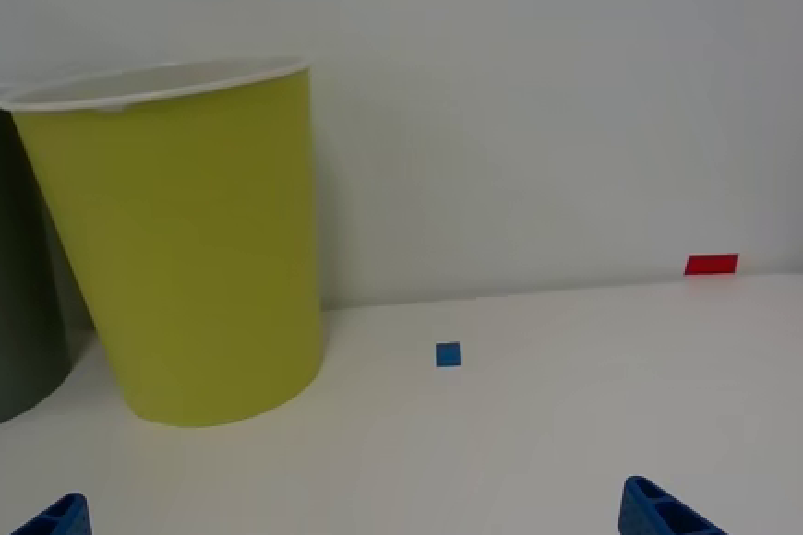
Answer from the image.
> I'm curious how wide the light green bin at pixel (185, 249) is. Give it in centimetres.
17.5 centimetres.
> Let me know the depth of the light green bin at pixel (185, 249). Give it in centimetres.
46.4 centimetres.
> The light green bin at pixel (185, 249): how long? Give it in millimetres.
282 millimetres.
